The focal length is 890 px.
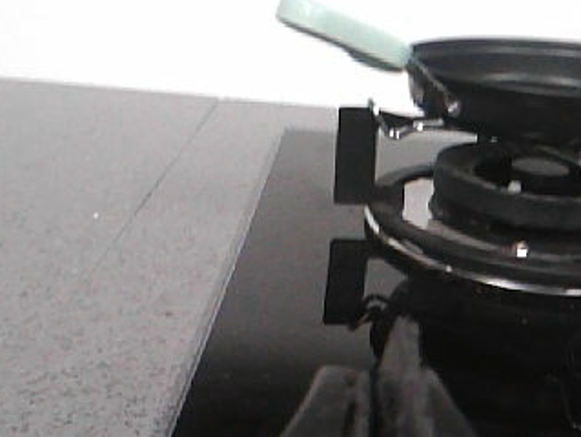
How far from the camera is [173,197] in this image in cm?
50.4

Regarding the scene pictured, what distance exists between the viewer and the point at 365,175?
44.3 cm

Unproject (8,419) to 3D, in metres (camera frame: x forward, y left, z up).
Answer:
(0.295, 0.088, -0.064)

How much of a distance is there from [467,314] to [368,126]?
0.371 ft

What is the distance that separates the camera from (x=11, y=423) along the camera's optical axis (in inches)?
11.52

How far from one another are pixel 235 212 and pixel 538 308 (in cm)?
18.0

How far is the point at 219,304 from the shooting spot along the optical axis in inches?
14.54

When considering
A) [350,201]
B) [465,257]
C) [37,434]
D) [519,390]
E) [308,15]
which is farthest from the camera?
[350,201]

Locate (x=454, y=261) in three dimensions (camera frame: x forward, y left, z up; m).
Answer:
(0.399, -0.074, -0.019)

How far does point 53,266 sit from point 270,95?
0.35 metres

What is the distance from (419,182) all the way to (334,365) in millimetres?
180

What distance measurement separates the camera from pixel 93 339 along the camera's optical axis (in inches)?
13.62

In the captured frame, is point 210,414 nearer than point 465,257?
Yes

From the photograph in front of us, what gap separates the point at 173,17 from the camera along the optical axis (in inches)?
28.03

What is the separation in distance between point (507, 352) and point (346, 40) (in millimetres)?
139

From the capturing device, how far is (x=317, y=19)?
0.35 metres

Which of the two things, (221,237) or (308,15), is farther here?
(221,237)

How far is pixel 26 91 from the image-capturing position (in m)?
0.72

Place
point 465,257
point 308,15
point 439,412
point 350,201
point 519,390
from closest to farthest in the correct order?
point 439,412, point 519,390, point 308,15, point 465,257, point 350,201

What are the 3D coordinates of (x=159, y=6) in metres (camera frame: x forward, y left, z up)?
(0.710, 0.100, 0.164)

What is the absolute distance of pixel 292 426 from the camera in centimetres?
10.5

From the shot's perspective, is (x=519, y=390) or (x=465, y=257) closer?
(x=519, y=390)

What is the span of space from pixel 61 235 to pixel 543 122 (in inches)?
9.18
